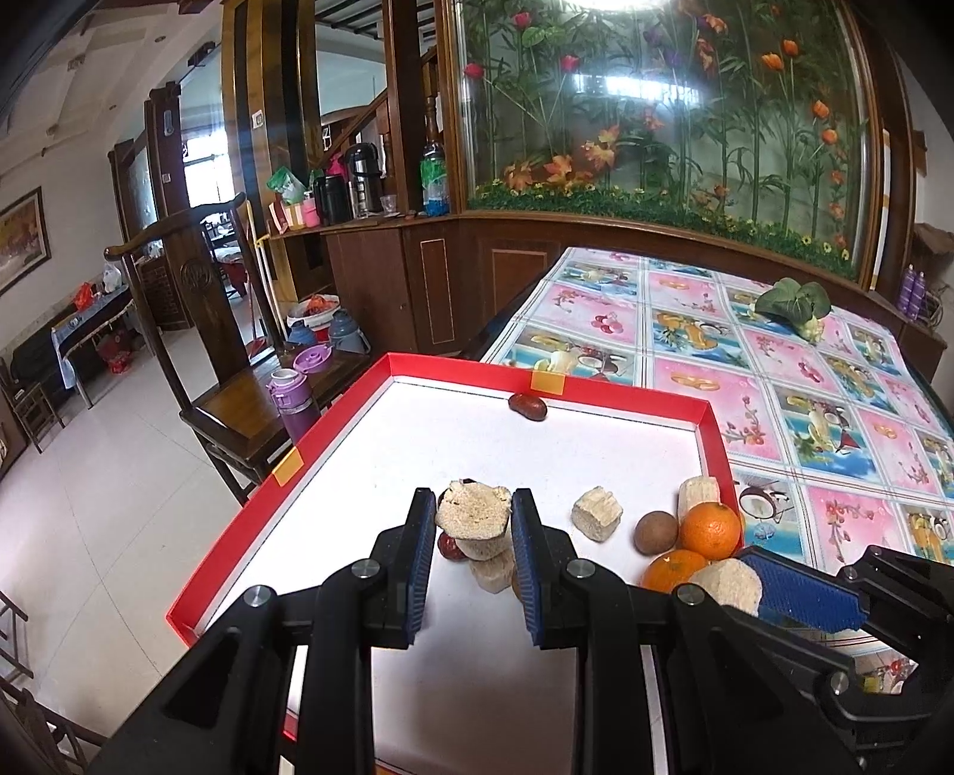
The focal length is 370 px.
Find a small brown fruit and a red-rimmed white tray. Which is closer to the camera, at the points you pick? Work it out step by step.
Small brown fruit: pixel (524, 405), depth ~ 26.2 cm
Red-rimmed white tray: pixel (471, 700), depth ~ 11.9 cm
Compare the depths: 11.9 < 26.2
Closer to the camera: red-rimmed white tray
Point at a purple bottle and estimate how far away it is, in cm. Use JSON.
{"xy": [290, 391], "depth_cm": 47.6}
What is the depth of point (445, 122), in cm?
114.2
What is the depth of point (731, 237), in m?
1.028
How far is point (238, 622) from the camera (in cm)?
5.4
